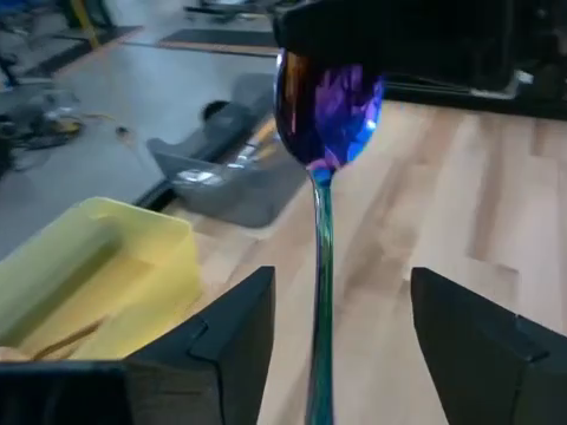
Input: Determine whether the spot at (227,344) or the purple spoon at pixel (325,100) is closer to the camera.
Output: spot at (227,344)
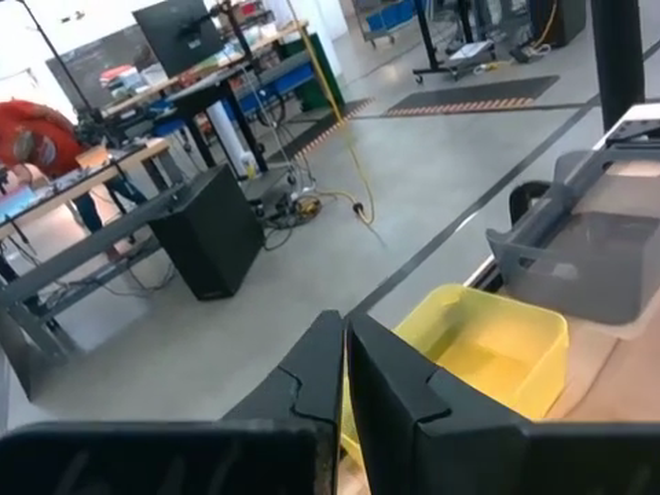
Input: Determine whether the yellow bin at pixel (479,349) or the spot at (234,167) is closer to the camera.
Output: yellow bin at pixel (479,349)
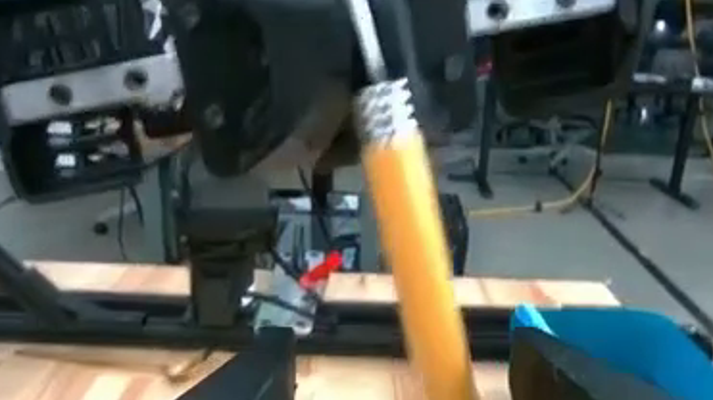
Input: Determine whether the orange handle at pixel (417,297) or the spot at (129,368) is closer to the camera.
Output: orange handle at pixel (417,297)
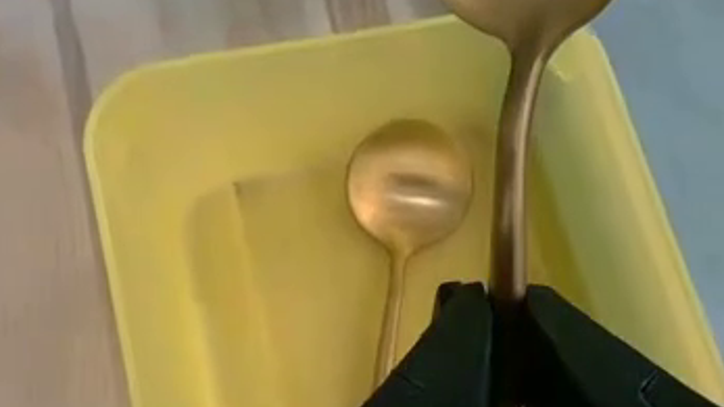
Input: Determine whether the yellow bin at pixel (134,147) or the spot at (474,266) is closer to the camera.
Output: yellow bin at pixel (134,147)
